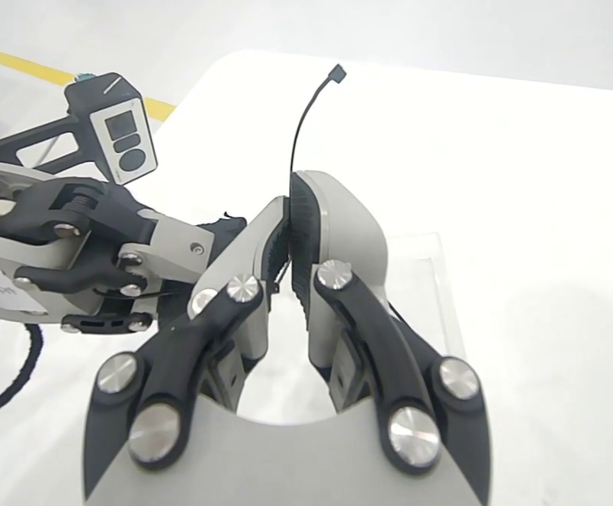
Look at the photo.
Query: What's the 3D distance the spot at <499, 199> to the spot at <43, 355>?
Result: Roughly 44.1 cm.
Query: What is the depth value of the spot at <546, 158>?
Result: Roughly 28.5 cm.
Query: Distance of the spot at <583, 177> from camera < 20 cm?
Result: No.
